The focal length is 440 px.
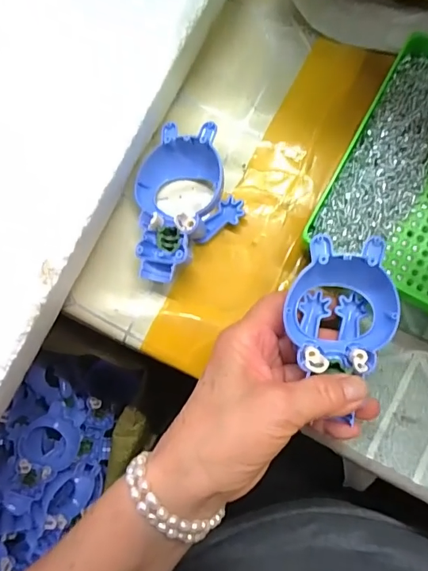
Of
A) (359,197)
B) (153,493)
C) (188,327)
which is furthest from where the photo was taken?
(188,327)

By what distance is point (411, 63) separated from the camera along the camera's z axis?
0.914ft

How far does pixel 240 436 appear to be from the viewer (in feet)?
0.69

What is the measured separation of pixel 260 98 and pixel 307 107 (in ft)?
0.11

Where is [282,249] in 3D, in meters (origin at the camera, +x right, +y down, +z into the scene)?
(0.046, -0.024, 0.294)

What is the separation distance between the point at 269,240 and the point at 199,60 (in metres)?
0.14

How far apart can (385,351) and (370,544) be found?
0.447 feet

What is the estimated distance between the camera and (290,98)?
0.31 meters

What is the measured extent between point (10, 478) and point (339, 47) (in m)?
0.49

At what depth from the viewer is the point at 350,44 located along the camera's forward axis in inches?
11.99

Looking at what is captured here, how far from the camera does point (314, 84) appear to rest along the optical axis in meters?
0.30

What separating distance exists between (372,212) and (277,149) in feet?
0.26

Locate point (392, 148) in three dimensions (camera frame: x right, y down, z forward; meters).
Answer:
(0.110, -0.085, 0.271)

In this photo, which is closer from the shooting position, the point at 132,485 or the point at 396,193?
the point at 132,485

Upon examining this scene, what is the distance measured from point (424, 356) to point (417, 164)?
122 millimetres

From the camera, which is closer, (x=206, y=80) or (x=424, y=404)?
(x=424, y=404)

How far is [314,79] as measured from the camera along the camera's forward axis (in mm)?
305

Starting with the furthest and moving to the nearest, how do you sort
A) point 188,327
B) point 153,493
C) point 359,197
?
point 188,327, point 359,197, point 153,493

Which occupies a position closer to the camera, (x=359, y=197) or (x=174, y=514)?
(x=174, y=514)

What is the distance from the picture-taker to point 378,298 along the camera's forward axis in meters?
0.25

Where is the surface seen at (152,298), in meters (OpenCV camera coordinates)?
(-0.042, 0.009, 0.300)

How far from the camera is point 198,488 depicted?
0.21 m

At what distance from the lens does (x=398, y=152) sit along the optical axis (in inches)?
10.69
